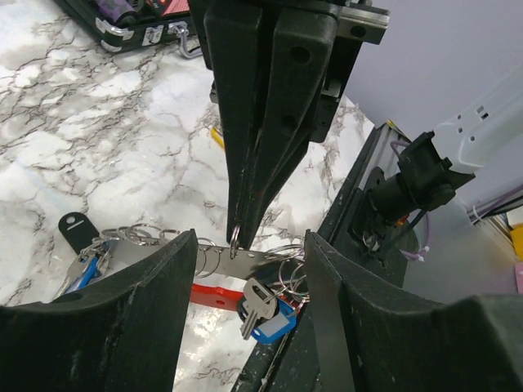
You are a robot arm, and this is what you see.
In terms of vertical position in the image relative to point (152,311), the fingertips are further up.
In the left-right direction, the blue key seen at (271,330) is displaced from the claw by 0.011 meters right.
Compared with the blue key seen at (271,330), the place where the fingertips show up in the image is higher.
